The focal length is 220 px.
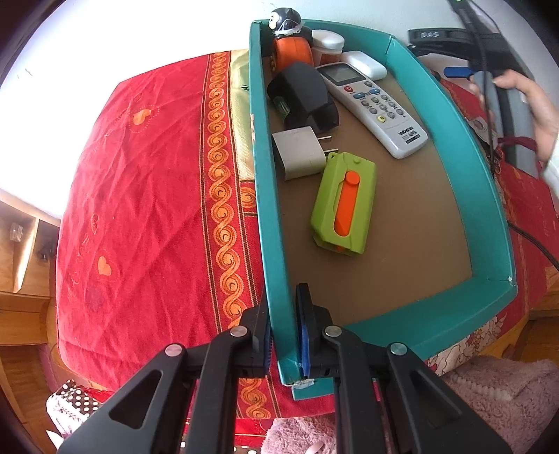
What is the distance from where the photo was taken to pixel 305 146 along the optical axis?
135 millimetres

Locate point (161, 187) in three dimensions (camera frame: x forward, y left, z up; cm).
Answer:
(14.8, 9.5, 3.6)

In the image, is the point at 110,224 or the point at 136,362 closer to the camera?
the point at 136,362

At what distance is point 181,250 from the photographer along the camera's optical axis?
137 millimetres

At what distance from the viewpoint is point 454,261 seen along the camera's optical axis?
139 mm

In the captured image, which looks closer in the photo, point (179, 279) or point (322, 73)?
point (179, 279)

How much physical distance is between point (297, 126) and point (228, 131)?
0.06 metres

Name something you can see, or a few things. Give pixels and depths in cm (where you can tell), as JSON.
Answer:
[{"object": "teal box", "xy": [266, 210], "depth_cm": 9.3}, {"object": "white earbud case", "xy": [363, 65], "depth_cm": 16.6}, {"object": "white remote", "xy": [376, 107], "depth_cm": 15.5}, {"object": "red patterned cloth", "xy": [140, 196], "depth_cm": 14.6}, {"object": "pink rug", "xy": [496, 395]}, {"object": "orange penguin toy", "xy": [292, 45]}]

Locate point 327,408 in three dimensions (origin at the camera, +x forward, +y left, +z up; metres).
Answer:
(0.112, -0.032, -0.123)

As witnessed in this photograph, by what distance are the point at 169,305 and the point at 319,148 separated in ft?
0.49

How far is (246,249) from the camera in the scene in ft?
0.45

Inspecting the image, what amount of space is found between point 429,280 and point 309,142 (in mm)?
137

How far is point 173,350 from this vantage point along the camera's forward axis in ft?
0.21

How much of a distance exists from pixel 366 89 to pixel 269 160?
0.15m

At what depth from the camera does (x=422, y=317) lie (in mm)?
106

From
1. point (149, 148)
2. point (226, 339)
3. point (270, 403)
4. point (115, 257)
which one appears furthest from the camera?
point (149, 148)

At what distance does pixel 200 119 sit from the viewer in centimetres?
16.4

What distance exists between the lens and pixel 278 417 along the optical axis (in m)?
0.11
